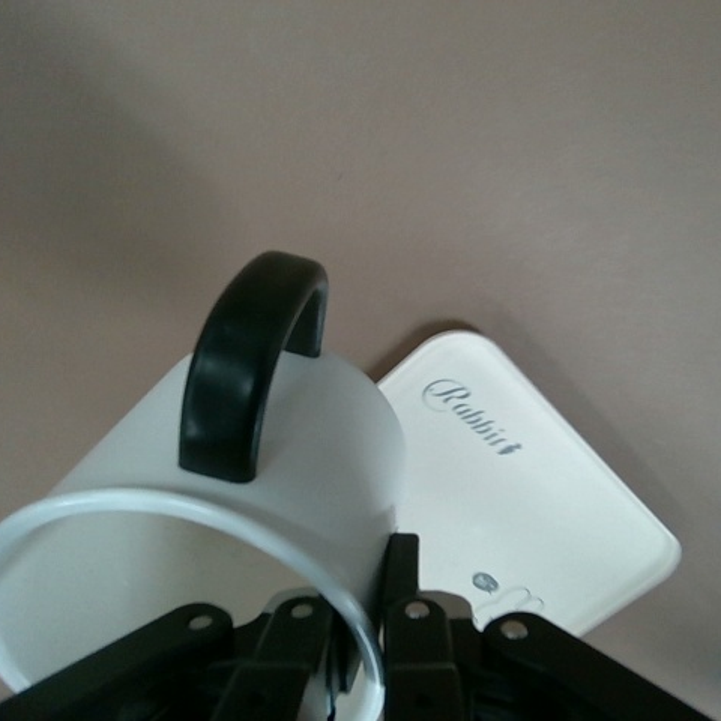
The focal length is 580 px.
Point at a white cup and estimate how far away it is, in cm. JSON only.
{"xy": [138, 536], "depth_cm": 16.2}
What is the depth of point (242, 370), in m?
0.108
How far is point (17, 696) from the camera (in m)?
0.094
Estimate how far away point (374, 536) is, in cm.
14.1
